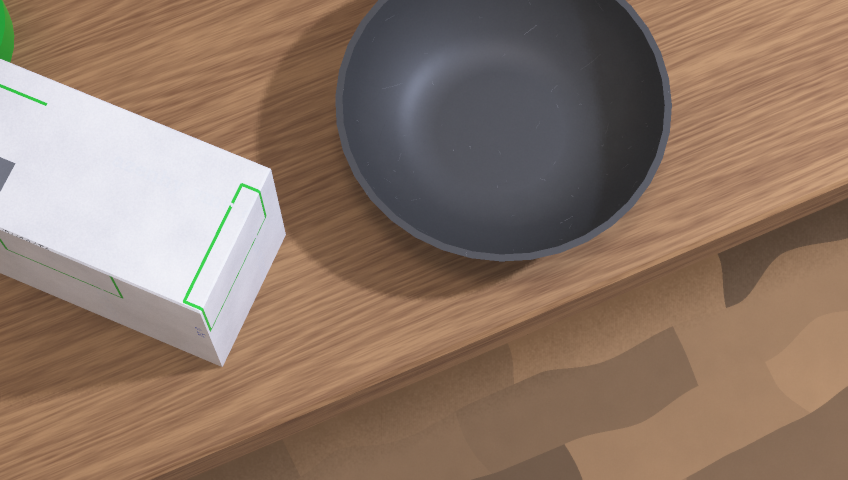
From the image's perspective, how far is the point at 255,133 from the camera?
0.81 meters

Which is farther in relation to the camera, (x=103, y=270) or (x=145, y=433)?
(x=145, y=433)

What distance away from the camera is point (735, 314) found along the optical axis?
1.56 meters

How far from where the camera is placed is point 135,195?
719 mm

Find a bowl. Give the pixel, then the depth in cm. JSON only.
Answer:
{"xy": [503, 120], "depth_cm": 81.2}

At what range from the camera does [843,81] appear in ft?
2.70

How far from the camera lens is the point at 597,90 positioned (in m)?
0.81

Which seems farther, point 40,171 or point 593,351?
point 593,351

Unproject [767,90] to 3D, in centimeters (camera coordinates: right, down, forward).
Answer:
(15.2, -6.6, 82.1)

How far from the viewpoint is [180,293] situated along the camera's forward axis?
706mm

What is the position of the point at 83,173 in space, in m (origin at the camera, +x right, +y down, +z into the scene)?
(-0.132, -0.026, 0.722)

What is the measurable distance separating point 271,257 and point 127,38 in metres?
0.12

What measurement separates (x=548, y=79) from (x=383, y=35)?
0.08 metres

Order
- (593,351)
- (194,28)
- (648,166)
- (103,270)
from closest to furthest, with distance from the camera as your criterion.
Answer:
1. (103,270)
2. (648,166)
3. (194,28)
4. (593,351)

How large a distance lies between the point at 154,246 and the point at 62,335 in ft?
0.32

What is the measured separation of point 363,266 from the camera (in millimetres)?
795

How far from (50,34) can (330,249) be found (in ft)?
0.53

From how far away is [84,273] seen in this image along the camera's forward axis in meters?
0.72
